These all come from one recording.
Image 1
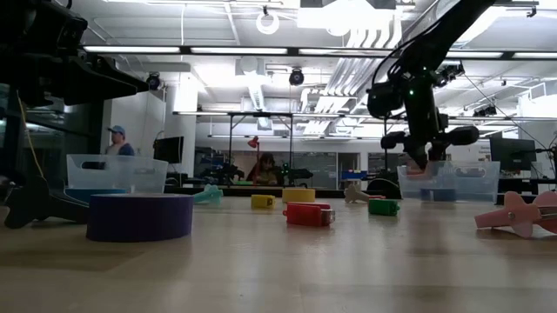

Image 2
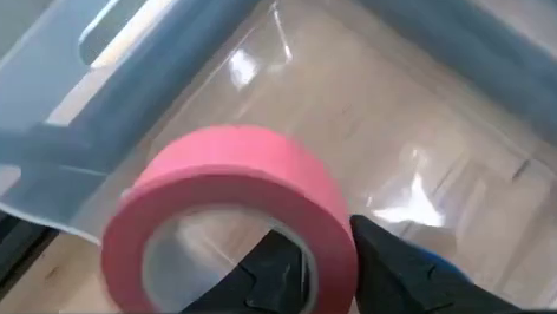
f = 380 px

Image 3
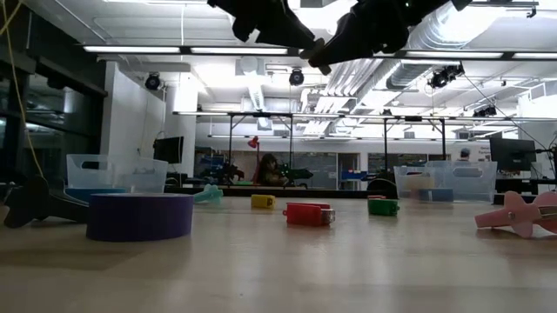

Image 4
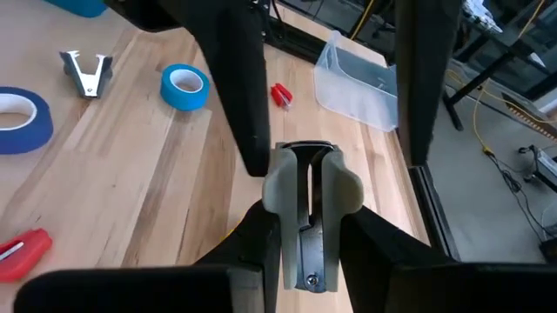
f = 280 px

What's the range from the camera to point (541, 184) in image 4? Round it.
280 centimeters
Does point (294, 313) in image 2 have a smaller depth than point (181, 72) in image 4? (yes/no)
Yes
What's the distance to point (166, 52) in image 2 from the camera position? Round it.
17 centimeters
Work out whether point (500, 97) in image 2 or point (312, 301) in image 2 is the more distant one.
Point (500, 97) in image 2
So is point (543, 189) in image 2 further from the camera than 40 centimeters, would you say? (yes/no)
No
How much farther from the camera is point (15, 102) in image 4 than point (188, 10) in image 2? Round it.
10 centimeters
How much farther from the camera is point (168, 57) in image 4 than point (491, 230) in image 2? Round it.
25 centimeters
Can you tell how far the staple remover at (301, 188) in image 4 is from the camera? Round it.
9 centimeters
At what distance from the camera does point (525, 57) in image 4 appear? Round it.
234 centimeters
